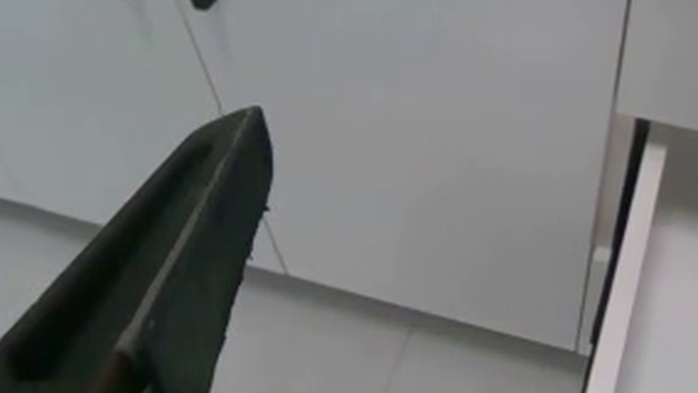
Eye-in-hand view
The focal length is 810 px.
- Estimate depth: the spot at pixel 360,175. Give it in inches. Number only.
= 33.6
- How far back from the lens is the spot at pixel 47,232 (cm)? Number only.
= 136.4
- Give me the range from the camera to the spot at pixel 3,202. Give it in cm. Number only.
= 140.8
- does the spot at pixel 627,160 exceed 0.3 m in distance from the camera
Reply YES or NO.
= YES
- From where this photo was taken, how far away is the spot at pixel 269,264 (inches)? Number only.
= 43.3
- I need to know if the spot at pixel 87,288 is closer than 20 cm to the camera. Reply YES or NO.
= YES
